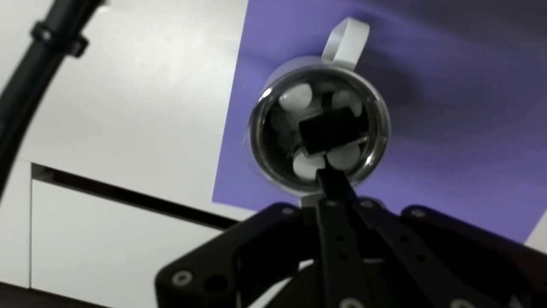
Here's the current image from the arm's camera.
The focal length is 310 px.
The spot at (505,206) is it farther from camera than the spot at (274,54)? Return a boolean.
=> True
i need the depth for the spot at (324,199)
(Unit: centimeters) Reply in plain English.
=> The spot at (324,199) sits about 13.2 cm away.
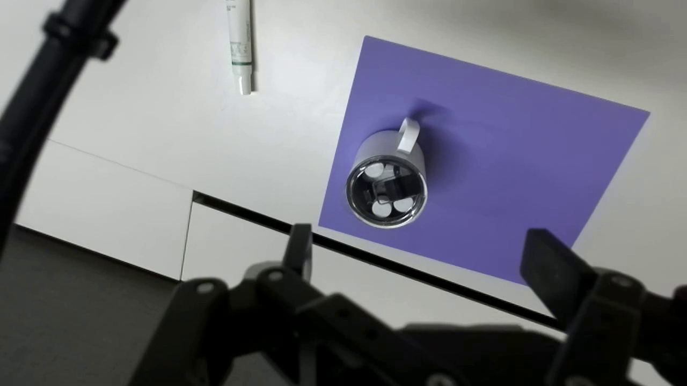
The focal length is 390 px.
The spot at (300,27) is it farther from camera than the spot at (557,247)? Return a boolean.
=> True
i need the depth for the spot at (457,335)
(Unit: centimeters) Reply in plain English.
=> The spot at (457,335) sits about 9.4 cm away.
